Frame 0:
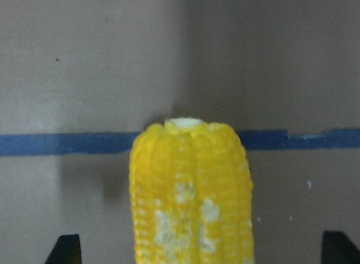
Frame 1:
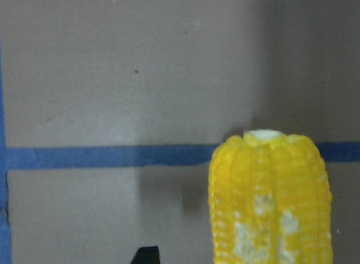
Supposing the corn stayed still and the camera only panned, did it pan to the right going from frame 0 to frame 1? no
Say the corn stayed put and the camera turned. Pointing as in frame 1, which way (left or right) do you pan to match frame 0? right
